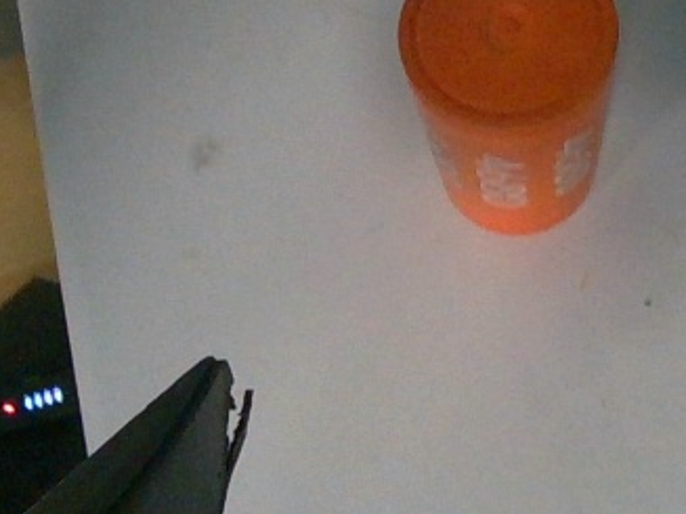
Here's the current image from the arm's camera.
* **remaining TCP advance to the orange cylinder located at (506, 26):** 91 mm.
